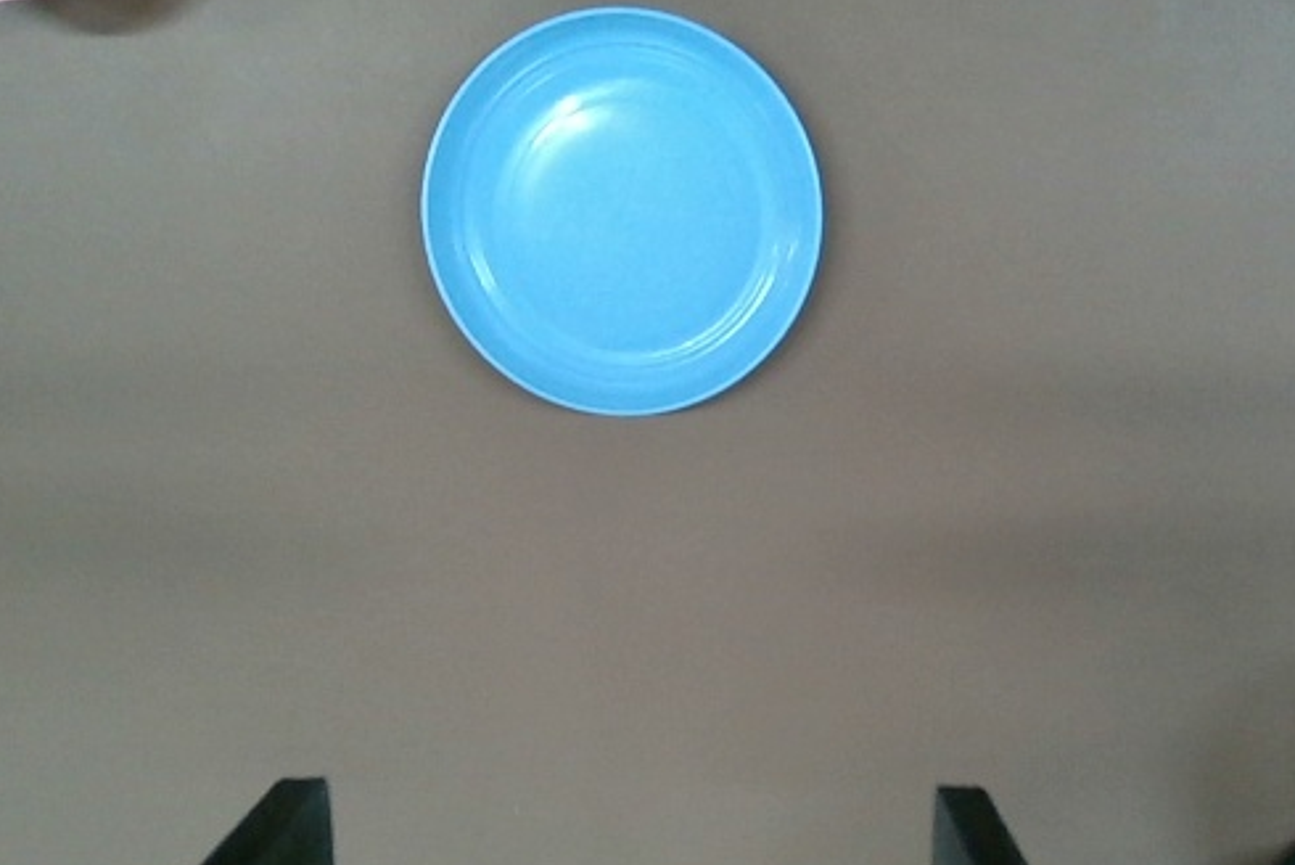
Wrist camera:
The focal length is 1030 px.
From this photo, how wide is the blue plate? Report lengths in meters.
about 0.199m
